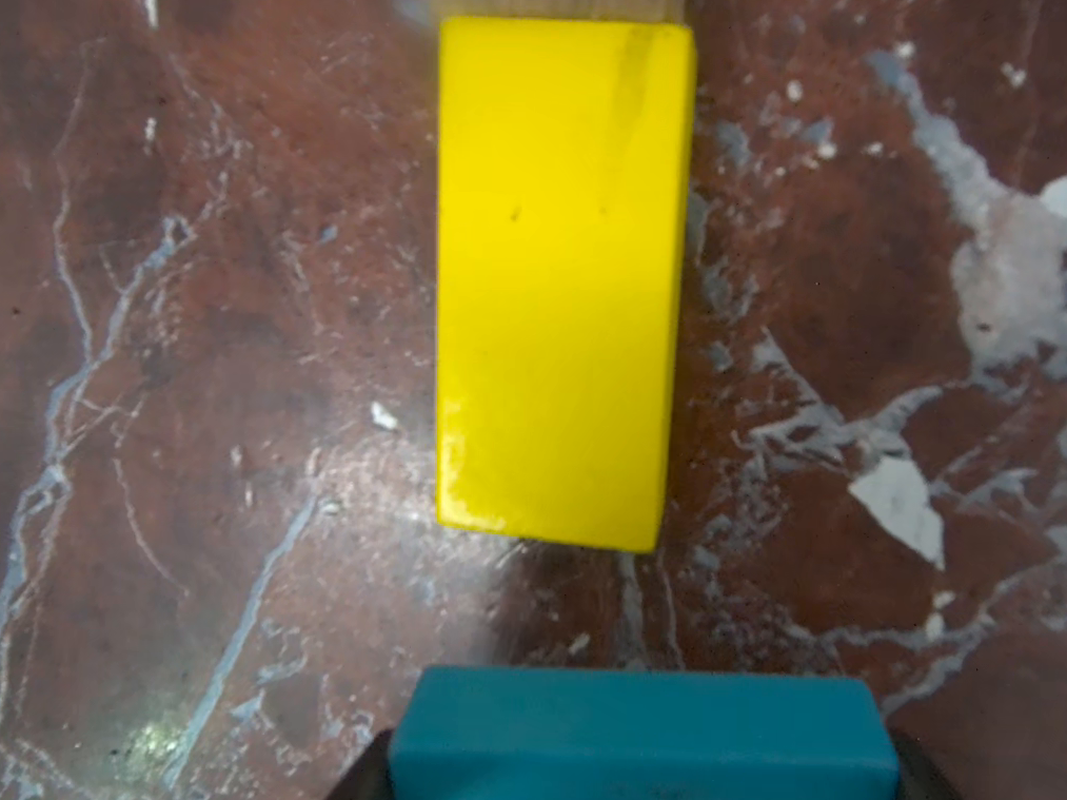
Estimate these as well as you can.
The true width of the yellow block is 1.2 in.
